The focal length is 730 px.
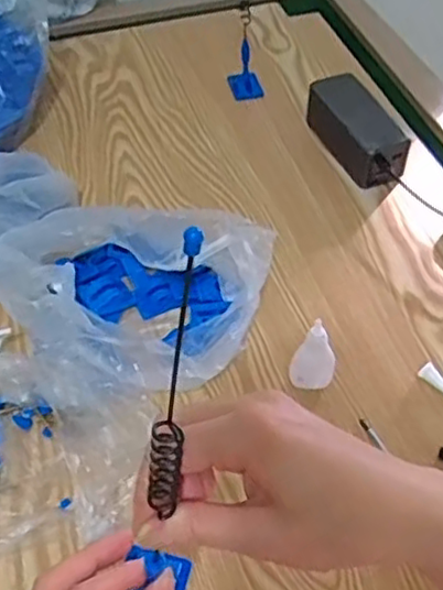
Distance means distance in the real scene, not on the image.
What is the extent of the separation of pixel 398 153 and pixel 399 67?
0.23 metres

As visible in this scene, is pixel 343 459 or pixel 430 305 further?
pixel 430 305

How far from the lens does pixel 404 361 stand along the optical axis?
0.61 metres

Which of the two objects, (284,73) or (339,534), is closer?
(339,534)

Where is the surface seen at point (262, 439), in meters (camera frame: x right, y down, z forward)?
(0.016, 0.057, 0.282)

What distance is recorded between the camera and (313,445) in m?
0.28

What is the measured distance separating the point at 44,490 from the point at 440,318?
367mm

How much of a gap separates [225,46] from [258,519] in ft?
2.52

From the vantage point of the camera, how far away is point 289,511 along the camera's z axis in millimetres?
279

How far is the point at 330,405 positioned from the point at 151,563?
284mm

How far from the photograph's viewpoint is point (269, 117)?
836 mm

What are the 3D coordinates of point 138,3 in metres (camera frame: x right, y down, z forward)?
(-0.115, -0.404, 1.043)

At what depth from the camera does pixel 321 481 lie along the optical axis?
28.1 centimetres

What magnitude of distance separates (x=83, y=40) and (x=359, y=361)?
57.8 cm

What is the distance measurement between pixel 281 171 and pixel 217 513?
1.730ft

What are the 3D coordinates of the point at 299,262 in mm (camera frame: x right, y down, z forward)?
(73, -30, 688)

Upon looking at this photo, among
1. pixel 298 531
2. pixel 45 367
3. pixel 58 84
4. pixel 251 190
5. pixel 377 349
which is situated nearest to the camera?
pixel 298 531

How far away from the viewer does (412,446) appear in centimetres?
56.5

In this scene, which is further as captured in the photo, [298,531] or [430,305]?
[430,305]

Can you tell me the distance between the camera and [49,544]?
0.51 meters

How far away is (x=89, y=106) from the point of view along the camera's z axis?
2.784 ft

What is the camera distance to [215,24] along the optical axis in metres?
0.99

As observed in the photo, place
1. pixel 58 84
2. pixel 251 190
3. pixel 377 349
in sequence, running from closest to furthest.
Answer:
pixel 377 349 < pixel 251 190 < pixel 58 84
